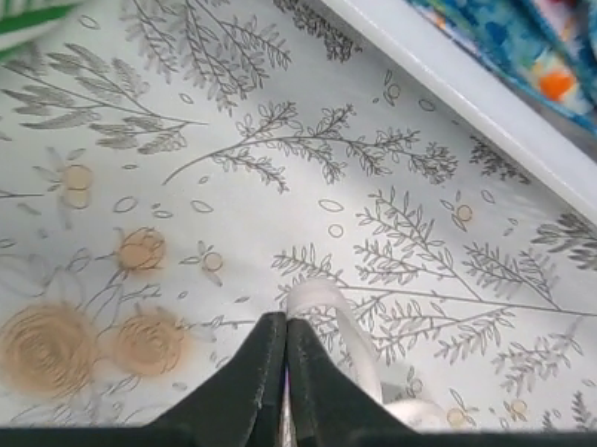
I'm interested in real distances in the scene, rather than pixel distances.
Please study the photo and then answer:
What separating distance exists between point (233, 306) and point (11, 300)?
9.0 centimetres

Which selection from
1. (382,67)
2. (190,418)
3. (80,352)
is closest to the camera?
(190,418)

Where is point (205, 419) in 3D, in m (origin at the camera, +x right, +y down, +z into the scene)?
(-0.013, 0.027, 0.079)

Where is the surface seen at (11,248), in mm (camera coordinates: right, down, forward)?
(-114, 10, 229)

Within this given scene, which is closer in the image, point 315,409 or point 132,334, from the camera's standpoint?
point 315,409

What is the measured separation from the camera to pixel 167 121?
241 mm

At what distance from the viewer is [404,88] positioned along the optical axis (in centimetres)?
26.4

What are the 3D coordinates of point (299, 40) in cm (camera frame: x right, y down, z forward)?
(0.0, -7.7, 25.3)

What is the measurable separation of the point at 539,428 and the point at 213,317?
6.79 inches

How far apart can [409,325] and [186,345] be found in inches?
3.98

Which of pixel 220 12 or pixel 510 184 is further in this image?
pixel 510 184

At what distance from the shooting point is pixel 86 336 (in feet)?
0.773

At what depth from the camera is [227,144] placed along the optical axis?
0.247 meters

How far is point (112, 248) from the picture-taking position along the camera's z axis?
0.237 meters

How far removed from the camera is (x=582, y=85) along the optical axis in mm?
240

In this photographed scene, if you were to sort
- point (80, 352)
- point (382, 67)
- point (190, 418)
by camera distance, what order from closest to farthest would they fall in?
point (190, 418) → point (80, 352) → point (382, 67)

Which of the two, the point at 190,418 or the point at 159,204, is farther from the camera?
the point at 159,204

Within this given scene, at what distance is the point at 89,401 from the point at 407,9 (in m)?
0.192

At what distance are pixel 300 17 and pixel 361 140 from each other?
0.191ft

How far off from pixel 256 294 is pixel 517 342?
13.1 cm

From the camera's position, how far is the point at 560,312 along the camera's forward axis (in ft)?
0.934

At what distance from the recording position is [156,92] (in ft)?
0.789

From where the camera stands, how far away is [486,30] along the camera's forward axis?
8.72 inches
